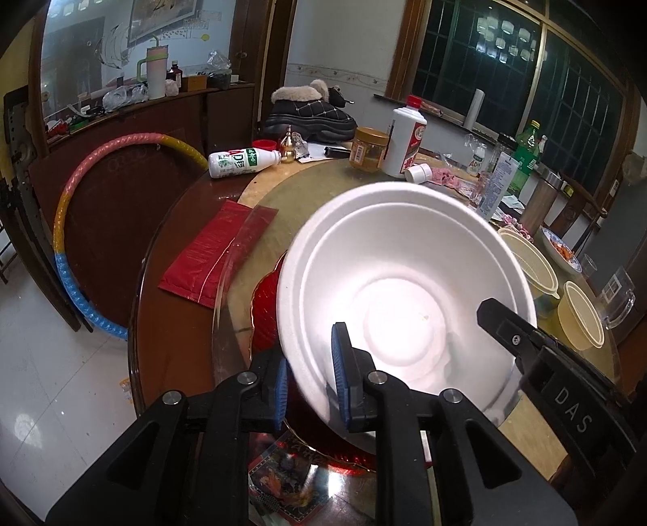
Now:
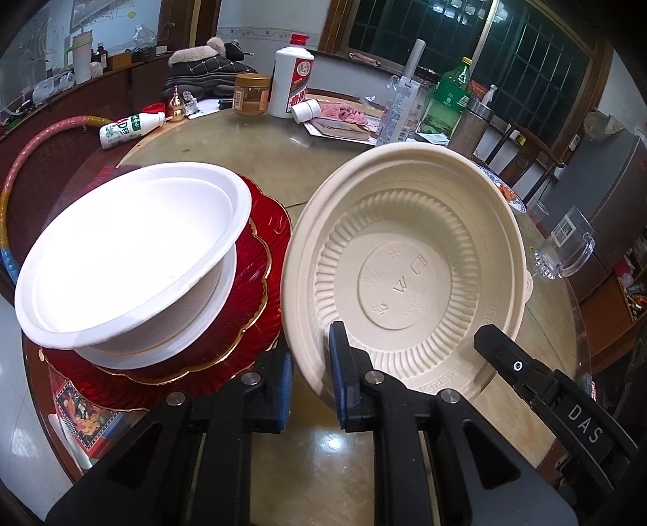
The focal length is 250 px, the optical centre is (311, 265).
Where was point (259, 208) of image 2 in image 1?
hidden
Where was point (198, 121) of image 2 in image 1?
[313, 167]
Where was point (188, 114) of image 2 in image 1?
[298, 157]
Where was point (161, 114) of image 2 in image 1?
[276, 153]
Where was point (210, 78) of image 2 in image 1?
[315, 122]
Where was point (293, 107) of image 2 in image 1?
[409, 169]
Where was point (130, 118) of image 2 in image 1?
[246, 151]
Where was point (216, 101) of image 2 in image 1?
[323, 147]
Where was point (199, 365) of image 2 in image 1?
hidden
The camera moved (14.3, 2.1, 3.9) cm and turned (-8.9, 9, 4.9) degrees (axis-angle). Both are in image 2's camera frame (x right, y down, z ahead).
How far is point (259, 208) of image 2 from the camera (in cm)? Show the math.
Same point in image 1: hidden, so can't triangulate
Depth by eye ~ 19.1 cm
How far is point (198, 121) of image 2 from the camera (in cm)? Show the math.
Same point in image 1: (313, 167)
Lens distortion: too large to triangulate
Depth by eye ~ 40.7 cm
